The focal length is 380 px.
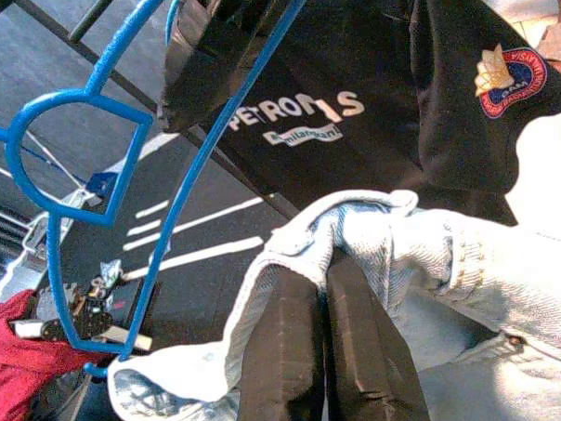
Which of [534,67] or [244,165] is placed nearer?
[534,67]

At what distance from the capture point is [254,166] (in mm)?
673

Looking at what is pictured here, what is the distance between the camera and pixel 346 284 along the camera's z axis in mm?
77

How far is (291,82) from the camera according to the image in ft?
1.492

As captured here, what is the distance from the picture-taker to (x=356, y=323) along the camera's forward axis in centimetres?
6.8

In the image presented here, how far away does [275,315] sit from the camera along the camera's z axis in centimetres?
7.1

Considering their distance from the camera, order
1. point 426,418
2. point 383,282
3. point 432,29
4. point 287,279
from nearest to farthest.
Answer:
1. point 426,418
2. point 287,279
3. point 383,282
4. point 432,29

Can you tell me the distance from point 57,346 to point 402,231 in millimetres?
1212

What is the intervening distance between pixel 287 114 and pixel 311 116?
0.122 feet

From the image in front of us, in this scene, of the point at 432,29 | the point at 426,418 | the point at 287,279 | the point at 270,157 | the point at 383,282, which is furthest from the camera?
the point at 270,157

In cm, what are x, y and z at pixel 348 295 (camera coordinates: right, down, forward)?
(1.3, 1.7, 7.4)

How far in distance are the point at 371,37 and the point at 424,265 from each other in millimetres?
307

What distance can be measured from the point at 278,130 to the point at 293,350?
0.514 metres

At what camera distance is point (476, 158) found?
399 mm

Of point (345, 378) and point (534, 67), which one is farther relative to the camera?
point (534, 67)

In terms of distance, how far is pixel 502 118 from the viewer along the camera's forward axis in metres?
0.378

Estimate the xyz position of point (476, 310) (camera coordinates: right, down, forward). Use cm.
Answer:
(6.2, 3.2, 11.6)

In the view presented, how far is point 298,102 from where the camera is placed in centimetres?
48.5

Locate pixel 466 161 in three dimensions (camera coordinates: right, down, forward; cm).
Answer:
(20.1, -5.3, 40.2)

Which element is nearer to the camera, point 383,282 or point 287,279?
point 287,279

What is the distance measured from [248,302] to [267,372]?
0.040m

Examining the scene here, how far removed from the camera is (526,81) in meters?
0.354

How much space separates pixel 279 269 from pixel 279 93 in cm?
42.7
